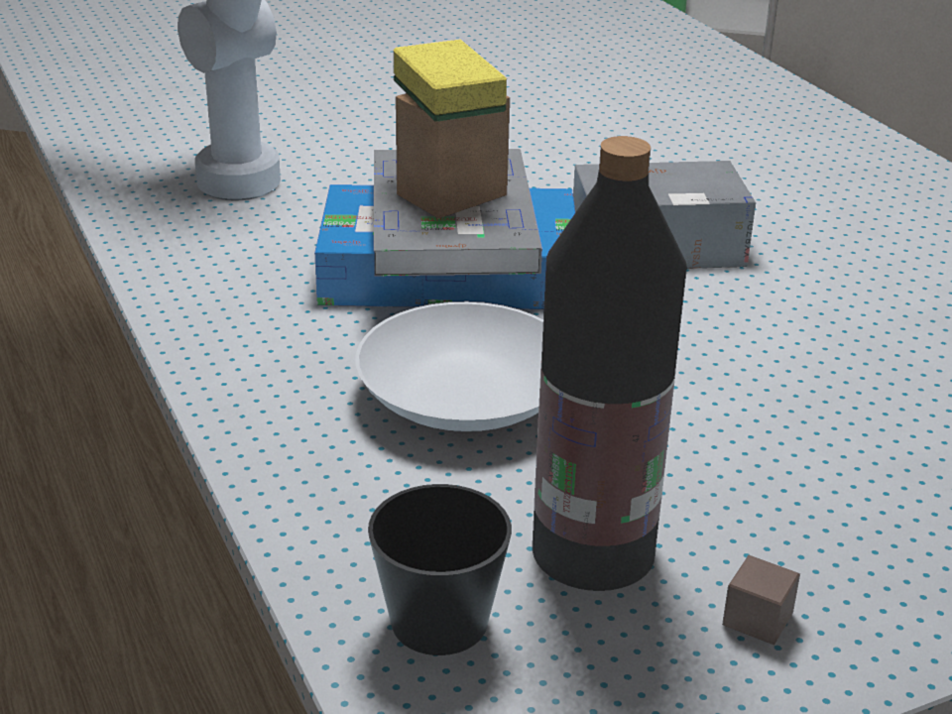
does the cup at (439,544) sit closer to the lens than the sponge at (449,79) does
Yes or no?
yes
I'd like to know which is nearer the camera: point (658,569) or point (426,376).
point (658,569)
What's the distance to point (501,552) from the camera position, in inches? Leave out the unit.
34.3
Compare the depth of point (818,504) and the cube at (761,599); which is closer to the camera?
cube at (761,599)
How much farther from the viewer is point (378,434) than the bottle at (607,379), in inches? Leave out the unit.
9.6
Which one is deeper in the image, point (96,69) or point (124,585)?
point (124,585)
